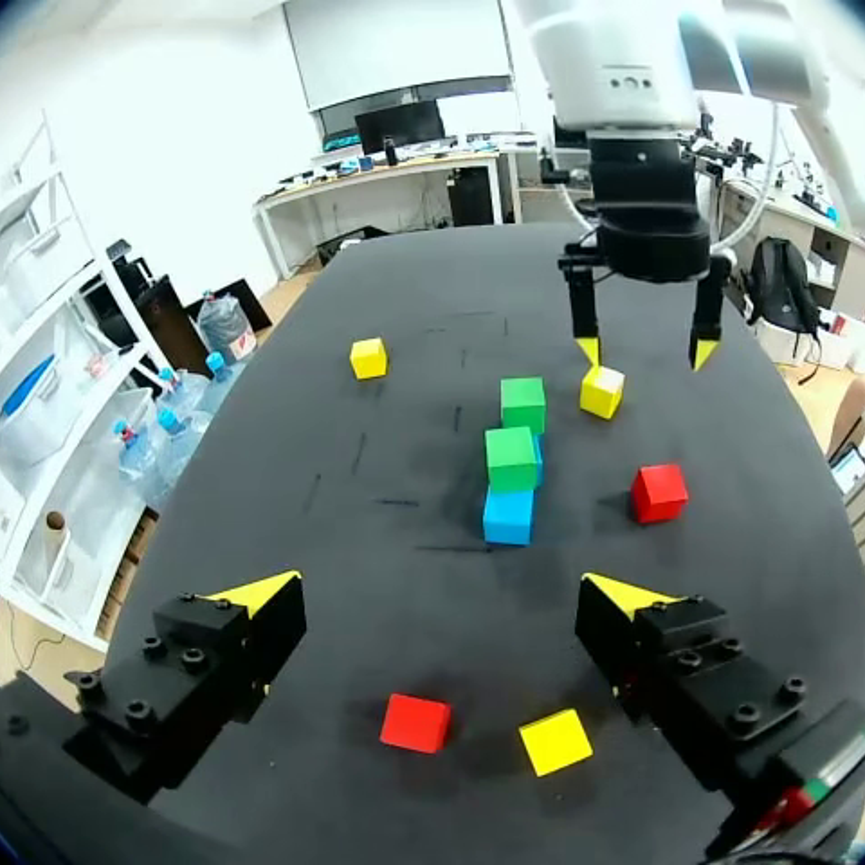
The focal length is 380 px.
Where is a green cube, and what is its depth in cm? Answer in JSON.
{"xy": [512, 460], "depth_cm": 22.4}
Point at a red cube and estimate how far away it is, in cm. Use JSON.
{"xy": [415, 725], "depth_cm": 15.6}
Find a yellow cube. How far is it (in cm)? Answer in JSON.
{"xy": [555, 739], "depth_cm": 14.1}
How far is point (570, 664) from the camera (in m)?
0.190
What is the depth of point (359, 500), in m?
0.297
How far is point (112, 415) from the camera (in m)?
1.235
